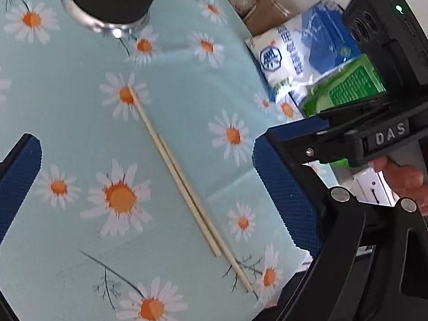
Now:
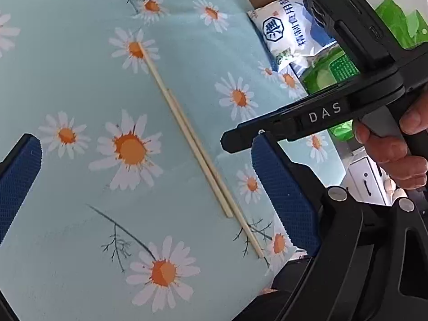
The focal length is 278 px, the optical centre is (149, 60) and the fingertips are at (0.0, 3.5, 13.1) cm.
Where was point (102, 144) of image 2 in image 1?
[93, 194]
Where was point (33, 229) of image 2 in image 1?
[30, 272]
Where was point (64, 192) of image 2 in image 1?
[57, 239]
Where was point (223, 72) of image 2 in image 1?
[217, 110]
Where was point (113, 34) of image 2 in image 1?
[103, 80]
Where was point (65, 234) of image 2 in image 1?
[59, 276]
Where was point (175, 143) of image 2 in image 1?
[165, 188]
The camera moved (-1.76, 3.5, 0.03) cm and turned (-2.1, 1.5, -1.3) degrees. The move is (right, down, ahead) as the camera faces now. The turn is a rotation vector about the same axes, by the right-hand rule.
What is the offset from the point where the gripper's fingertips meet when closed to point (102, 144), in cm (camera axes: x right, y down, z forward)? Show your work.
In image 1: (93, 194)
Lens distortion: too large to triangulate
Depth by eye ≈ 20.7 cm
Right of the camera ≈ -3.7 cm
Down from the camera ≈ 6.5 cm
From the fingertips = (right, down, depth) - fingertips = (-3.7, 6.5, 20.7) - (0.0, 3.5, 13.1) = (-3.7, 3.0, 7.6) cm
Between the fingers? no
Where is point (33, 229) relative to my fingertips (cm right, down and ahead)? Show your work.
In image 1: (30, 272)
Lens distortion: too large to triangulate
Depth by eye ≈ 14.7 cm
Right of the camera ≈ -7.7 cm
Down from the camera ≈ 11.2 cm
From the fingertips = (right, down, depth) - fingertips = (-7.7, 11.2, 14.7) - (0.0, 3.5, 13.1) = (-7.7, 7.7, 1.6) cm
Between the fingers? no
